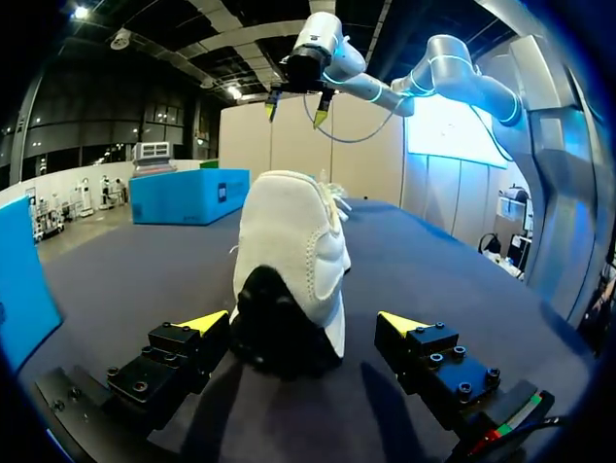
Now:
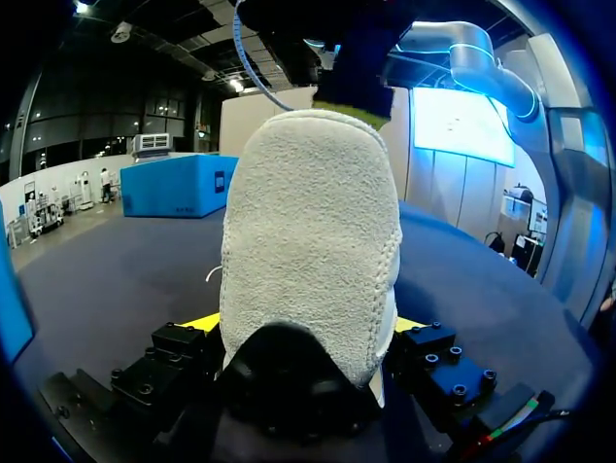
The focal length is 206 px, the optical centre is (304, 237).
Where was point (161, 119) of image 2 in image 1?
[160, 126]
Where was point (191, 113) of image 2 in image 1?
[190, 120]
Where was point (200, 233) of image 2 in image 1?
[206, 239]
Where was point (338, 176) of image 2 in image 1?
[296, 207]
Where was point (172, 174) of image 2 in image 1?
[179, 186]
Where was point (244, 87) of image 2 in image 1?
[242, 94]
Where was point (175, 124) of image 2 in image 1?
[174, 131]
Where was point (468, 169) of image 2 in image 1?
[463, 172]
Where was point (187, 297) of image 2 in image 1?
[201, 288]
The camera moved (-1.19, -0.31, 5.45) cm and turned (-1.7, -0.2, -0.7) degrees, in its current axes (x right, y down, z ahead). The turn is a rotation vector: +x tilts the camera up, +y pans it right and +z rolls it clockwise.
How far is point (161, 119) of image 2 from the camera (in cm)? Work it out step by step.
Match in image 1: (160, 126)
Lens distortion: too large to triangulate
Depth by eye ≈ 413.0 cm
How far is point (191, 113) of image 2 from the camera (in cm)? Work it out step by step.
Match in image 1: (190, 120)
Lens distortion: too large to triangulate
Depth by eye ≈ 490.6 cm
